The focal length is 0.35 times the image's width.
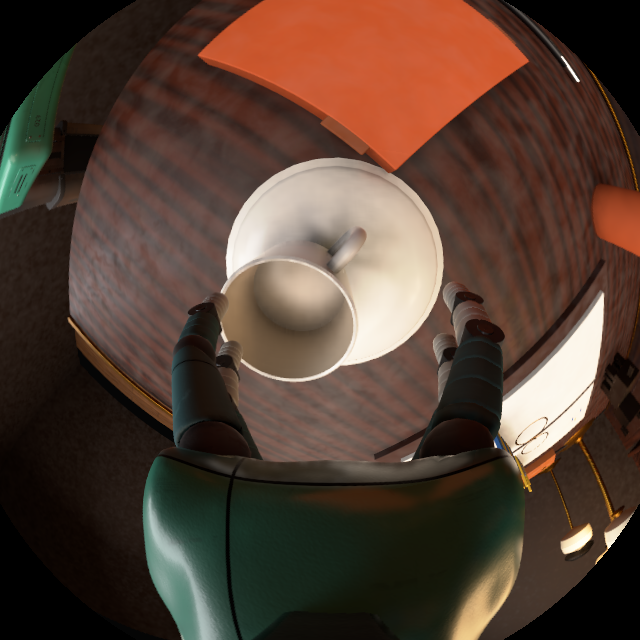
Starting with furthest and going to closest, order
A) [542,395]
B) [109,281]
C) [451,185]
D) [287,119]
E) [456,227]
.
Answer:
[542,395] > [109,281] > [456,227] > [451,185] > [287,119]

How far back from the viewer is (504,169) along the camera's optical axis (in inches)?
6.17

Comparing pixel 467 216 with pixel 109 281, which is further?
pixel 109 281

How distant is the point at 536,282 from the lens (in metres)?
0.219

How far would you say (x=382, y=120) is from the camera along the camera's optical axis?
5.37 inches

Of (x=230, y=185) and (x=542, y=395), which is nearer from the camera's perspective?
(x=230, y=185)

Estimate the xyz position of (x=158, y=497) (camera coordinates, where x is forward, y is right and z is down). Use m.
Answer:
(0.022, -0.028, 0.031)

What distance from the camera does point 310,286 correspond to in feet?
0.745

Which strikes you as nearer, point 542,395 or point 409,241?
point 409,241

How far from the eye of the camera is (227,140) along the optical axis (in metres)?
0.171

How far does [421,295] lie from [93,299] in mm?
577

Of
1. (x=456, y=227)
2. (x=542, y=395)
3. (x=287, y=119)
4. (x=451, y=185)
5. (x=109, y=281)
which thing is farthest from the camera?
(x=542, y=395)

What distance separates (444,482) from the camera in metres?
0.025

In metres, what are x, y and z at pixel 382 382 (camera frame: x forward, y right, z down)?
(0.320, 0.095, 0.095)

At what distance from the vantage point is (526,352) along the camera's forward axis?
0.920 ft

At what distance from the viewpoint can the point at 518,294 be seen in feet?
0.763

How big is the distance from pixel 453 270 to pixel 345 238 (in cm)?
14.7

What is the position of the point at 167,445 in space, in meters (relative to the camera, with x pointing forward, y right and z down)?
(2.114, -2.010, 1.654)

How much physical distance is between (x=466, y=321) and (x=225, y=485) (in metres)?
0.096

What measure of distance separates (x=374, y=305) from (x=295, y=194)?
0.144 m

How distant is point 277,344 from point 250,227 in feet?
0.415

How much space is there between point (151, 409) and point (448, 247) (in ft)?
9.269

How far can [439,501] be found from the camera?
22 millimetres
